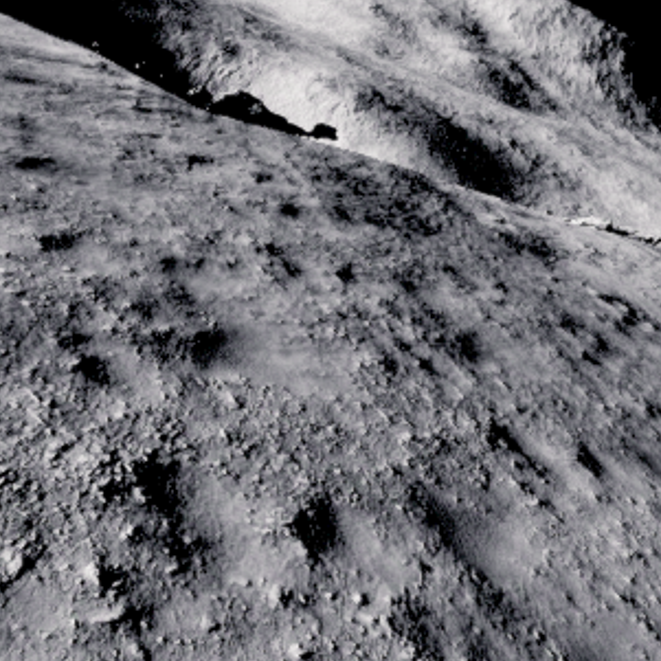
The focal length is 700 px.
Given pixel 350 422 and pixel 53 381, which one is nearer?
pixel 53 381

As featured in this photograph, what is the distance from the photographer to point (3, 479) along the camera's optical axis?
3.58 meters

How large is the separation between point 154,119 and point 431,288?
6579 mm

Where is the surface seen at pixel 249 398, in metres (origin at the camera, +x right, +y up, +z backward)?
(-0.65, -0.56, -5.59)

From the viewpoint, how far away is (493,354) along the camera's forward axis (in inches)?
366

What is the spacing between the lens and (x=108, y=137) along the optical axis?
37.2 ft

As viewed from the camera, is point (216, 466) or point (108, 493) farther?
point (216, 466)

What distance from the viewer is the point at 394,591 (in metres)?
4.09

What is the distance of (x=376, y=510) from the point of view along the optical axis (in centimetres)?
485

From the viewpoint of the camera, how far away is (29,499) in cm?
352

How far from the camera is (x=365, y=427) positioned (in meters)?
6.03

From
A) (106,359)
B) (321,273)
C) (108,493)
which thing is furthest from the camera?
(321,273)

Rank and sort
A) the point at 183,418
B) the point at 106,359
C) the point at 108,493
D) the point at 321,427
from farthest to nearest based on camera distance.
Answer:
1. the point at 321,427
2. the point at 106,359
3. the point at 183,418
4. the point at 108,493

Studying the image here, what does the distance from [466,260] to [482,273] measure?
1.89 ft

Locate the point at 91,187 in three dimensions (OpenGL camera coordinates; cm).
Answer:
(-295, 173, -876)

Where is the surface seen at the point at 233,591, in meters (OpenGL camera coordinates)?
(-0.50, -1.35, -3.51)

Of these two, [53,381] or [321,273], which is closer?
[53,381]

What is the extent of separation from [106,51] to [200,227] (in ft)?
44.9

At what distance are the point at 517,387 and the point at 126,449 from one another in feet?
18.1

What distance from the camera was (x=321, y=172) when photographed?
1566cm

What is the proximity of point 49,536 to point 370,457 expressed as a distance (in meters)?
2.78

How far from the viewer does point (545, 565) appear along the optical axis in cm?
518

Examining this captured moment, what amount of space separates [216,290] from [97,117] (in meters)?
6.29
